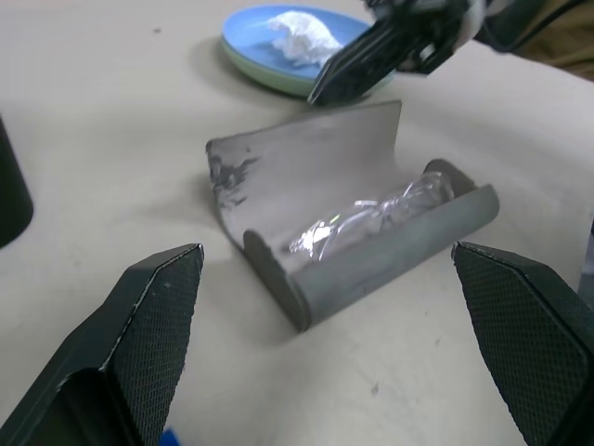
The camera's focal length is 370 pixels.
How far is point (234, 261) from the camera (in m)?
0.19
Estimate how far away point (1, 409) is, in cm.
12.2
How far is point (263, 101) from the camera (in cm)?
31.4
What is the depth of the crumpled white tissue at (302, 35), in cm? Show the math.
Physical span ≈ 4.9 cm
Endpoints: (283, 55), (319, 19)
Span in the image = √((319 − 283)² + (55 − 19)²) = 51 px
Depth = focal length × physical span / span in the image = 370 × 4.9 / 51 = 35.5 cm
